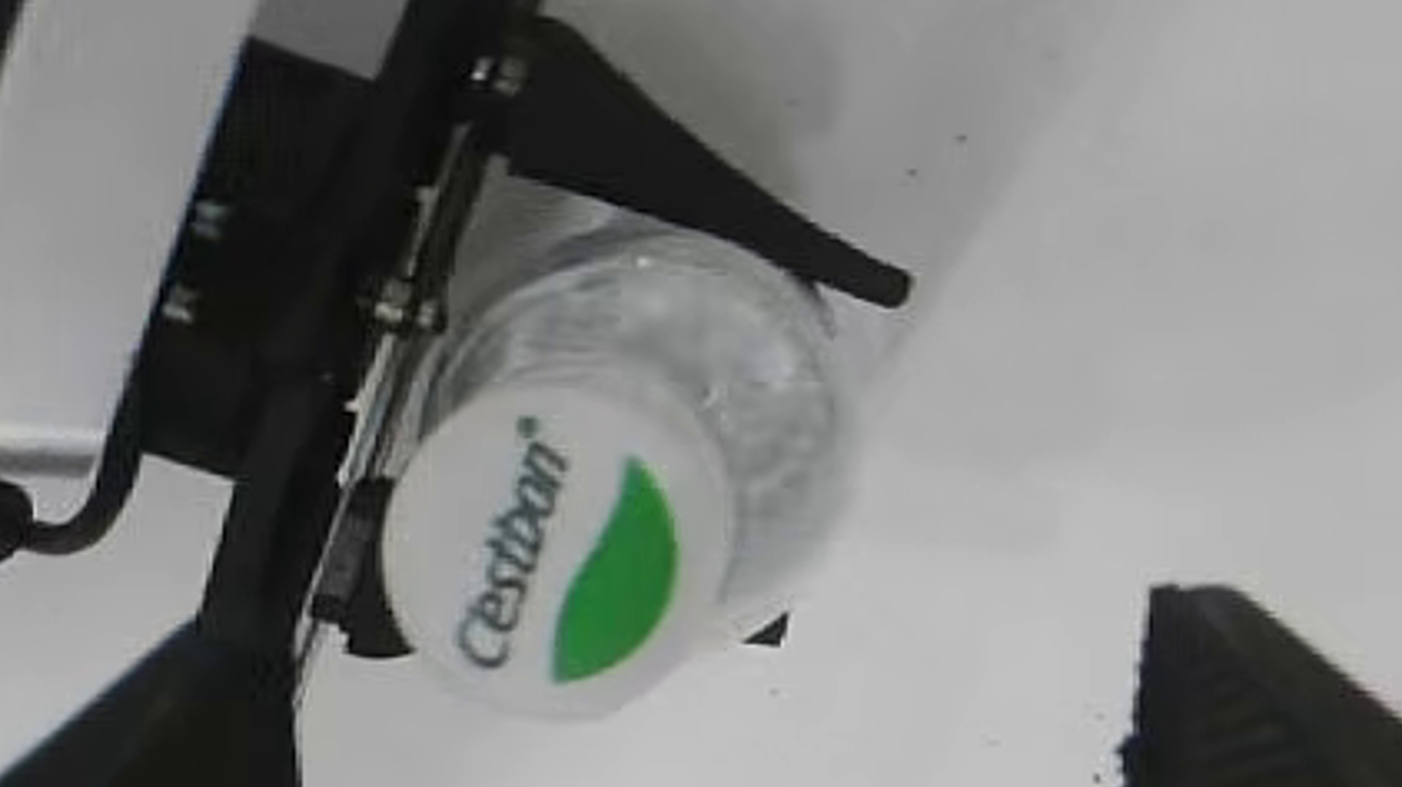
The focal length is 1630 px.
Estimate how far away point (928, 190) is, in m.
0.316
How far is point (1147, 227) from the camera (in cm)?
31.3
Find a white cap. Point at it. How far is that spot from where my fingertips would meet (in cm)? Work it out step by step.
Where the fingertips would meet: at (720, 715), depth ≈ 12.1 cm
White cap: at (563, 519), depth ≈ 14.3 cm
Ahead = object depth − fingertip depth = 14.3 − 12.1 = 2.2 cm
Right of the fingertips ≈ -1.4 cm
Down from the fingertips ≈ -1.3 cm
Straight-line distance = √(ahead² + right² + down²) = √(2.2² + (-1.4)² + (-1.3)²) = 2.9 cm
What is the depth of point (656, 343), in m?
0.199
